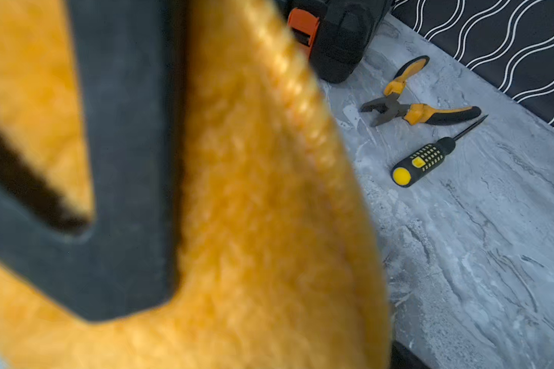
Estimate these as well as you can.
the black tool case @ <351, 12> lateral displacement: 9.6 cm to the right
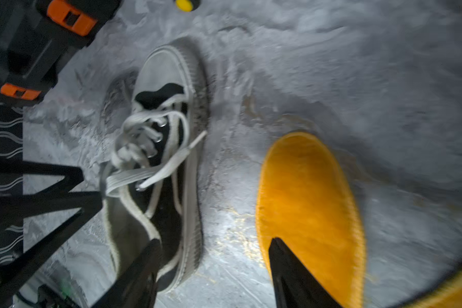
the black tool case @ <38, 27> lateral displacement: 26.5 cm to the left
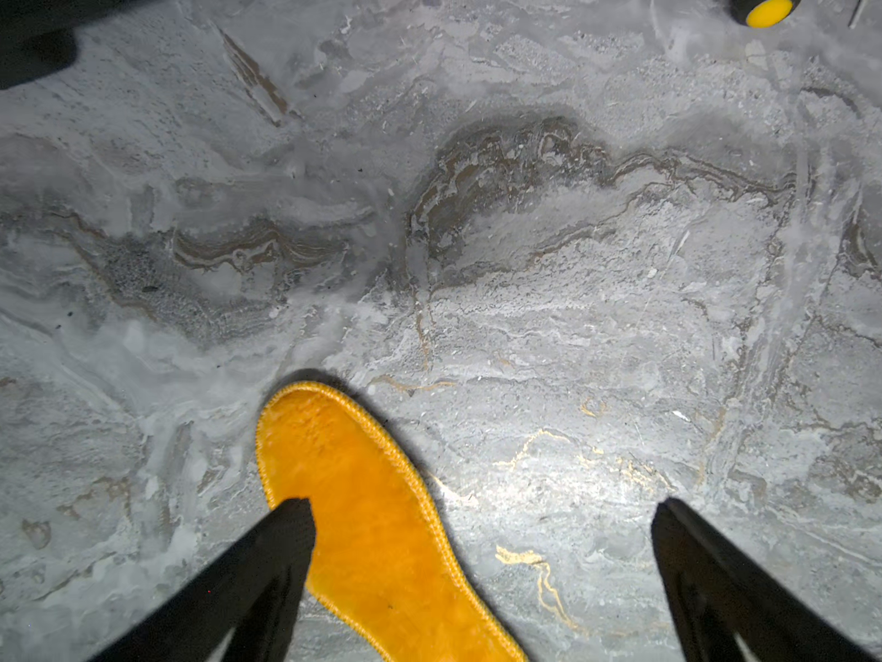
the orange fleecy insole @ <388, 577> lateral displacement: 5.2 cm to the left
